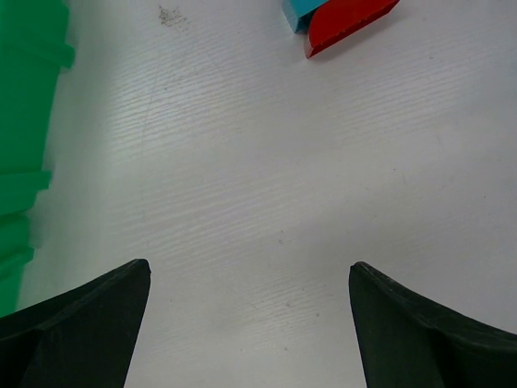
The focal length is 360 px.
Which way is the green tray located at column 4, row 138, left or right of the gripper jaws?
left
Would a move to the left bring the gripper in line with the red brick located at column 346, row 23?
nope
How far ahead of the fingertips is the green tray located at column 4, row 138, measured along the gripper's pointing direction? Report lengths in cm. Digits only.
9.5
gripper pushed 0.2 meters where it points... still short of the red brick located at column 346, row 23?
nope
